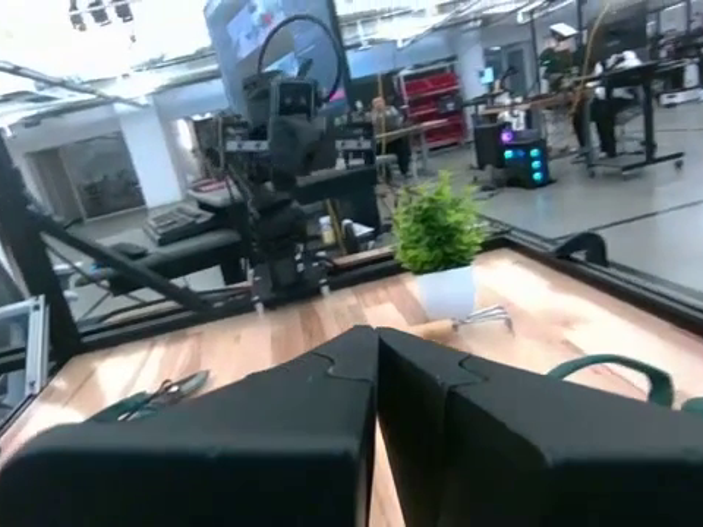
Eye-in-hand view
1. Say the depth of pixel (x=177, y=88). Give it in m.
It's 4.368 m away.
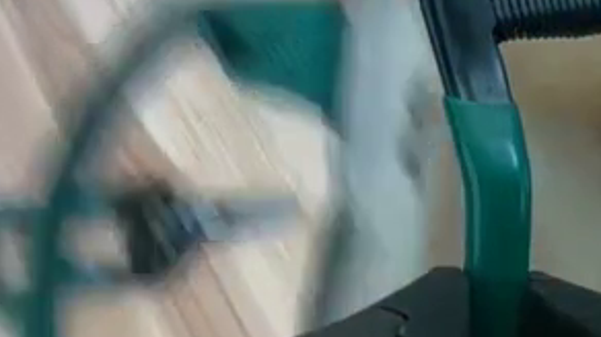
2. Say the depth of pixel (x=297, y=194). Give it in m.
It's 0.299 m away.
